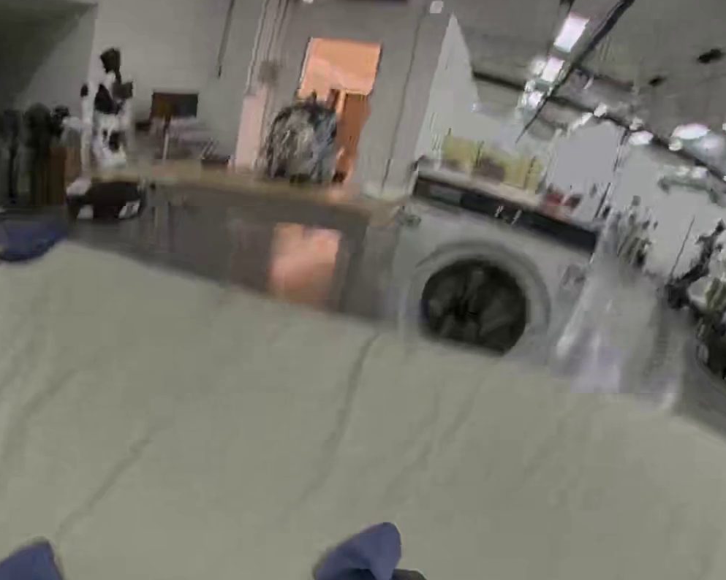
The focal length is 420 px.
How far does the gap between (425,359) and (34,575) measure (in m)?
0.633

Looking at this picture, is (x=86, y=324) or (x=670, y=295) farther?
(x=670, y=295)

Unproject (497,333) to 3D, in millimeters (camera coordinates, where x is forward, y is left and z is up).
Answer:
(1316, -440, -132)

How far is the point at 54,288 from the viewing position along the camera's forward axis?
70.7 centimetres

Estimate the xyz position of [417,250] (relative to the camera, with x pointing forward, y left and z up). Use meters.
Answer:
(1.278, -0.166, 0.125)

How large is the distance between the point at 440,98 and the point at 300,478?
6.893 meters

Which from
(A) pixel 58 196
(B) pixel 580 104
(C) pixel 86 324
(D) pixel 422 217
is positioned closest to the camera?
(C) pixel 86 324

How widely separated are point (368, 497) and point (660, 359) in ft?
12.206

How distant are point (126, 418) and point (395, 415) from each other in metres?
0.348

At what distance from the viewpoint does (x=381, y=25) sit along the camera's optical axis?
5.552m

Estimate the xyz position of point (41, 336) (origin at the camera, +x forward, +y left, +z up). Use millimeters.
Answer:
(551, 524, -41)

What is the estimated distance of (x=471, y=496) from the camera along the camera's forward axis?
1.354ft

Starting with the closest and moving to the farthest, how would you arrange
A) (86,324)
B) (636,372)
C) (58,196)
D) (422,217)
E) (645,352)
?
(86,324) → (422,217) → (636,372) → (645,352) → (58,196)

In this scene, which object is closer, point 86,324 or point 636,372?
point 86,324

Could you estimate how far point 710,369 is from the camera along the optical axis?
296.8 centimetres

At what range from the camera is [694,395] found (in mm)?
2455

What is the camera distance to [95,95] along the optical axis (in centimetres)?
294.9

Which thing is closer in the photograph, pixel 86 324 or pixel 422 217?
pixel 86 324

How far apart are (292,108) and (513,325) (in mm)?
999

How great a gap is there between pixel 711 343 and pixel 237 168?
406.5 cm

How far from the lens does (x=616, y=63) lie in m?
6.023

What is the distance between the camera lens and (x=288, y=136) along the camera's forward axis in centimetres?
126.2

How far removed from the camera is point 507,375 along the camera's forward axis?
2.307ft
